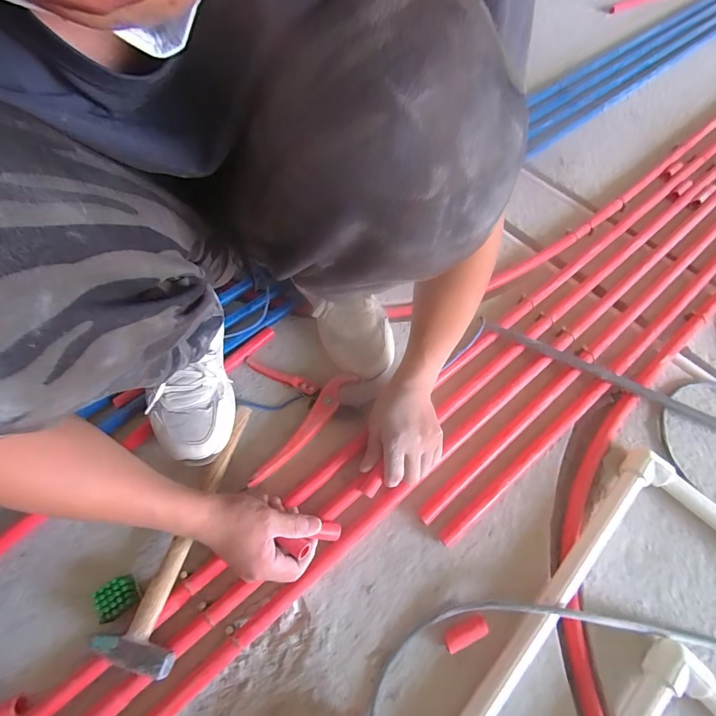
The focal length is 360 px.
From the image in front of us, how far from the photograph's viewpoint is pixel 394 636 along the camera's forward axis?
43.3 centimetres

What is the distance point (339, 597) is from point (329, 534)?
2.90 inches

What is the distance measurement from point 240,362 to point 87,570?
1.074ft

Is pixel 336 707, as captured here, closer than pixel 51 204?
No

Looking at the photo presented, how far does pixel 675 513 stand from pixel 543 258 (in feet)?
1.481

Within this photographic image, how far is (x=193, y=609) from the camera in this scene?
1.427 feet

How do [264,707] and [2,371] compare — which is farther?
[264,707]

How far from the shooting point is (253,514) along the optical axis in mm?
402

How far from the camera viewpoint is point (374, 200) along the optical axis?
0.156m

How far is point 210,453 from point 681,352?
0.768 meters

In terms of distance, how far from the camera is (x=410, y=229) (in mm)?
167

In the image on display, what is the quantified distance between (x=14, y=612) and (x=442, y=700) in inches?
20.39

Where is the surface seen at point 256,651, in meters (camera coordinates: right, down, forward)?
(-0.120, 0.348, 0.432)

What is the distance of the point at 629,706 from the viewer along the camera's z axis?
403 mm

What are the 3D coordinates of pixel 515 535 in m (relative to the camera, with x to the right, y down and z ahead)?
(0.212, 0.239, 0.491)

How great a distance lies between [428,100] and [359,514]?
0.455 m

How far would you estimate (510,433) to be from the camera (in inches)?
21.33

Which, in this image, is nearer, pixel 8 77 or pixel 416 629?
pixel 8 77

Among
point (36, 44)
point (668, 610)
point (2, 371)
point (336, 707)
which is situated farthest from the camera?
point (668, 610)

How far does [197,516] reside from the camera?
15.21 inches

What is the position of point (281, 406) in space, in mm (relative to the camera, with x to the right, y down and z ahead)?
(-117, 75, 557)

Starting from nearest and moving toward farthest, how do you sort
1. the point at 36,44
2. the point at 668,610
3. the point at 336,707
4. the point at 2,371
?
the point at 2,371, the point at 36,44, the point at 336,707, the point at 668,610

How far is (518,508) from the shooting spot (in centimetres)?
50.5
